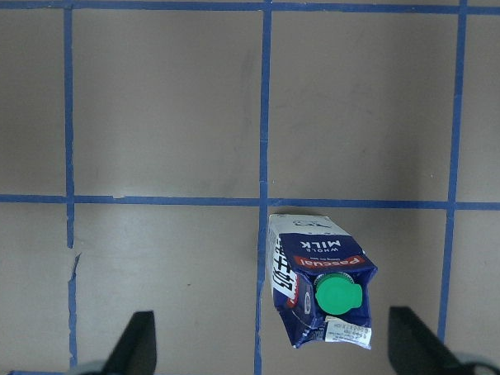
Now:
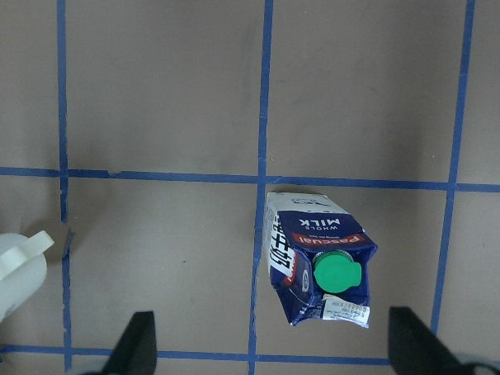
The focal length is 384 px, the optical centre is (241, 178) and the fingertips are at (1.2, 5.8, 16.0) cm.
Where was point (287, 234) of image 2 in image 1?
[288, 256]
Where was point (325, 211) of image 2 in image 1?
[326, 232]
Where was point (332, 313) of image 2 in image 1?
[335, 335]
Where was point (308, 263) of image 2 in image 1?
[309, 286]
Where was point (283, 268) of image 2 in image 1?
[286, 291]
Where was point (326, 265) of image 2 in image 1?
[327, 287]
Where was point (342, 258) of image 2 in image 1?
[343, 280]
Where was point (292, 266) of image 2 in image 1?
[294, 288]
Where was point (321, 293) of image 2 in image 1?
[323, 315]
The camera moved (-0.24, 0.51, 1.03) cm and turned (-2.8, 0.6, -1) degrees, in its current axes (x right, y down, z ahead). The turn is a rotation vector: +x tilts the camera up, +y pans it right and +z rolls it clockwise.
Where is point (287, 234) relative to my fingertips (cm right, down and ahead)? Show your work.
Match in image 1: (288, 256)
Lens distortion: small
Without the rotation = (288, 256) rotated by (2.8, -0.6, 1) degrees = (282, 237)
Disparity in x = 282 - 287 = -5 px, too small to triangulate
Depth ≈ 31.9 cm
Right of the camera = (x - centre x) × depth / focal length = (287 - 241) × 31.9 / 384 = 3.8 cm
Down from the camera = (y - centre y) × depth / focal length = (234 - 178) × 31.9 / 384 = 4.7 cm
From the fingertips = (right, down, depth) - fingertips = (3.8, 4.7, 31.9) - (1.2, 5.8, 16.0) = (2.6, -1.1, 15.9) cm
Is that point where the fingertips would close? no
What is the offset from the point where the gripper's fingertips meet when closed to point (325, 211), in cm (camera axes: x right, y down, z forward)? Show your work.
Match in image 1: (326, 232)
Lens distortion: small
Without the rotation = (326, 232) rotated by (2.8, -0.6, 1) degrees = (321, 214)
Disparity in x = 321 - 325 = -4 px, too small to triangulate
Depth ≈ 37.0 cm
Right of the camera = (x - centre x) × depth / focal length = (325 - 241) × 37.0 / 384 = 8.1 cm
Down from the camera = (y - centre y) × depth / focal length = (211 - 178) × 37.0 / 384 = 3.2 cm
From the fingertips = (right, down, depth) - fingertips = (8.1, 3.2, 37.0) - (1.2, 5.8, 16.0) = (6.9, -2.6, 21.0) cm
Is that point where the fingertips would close? no
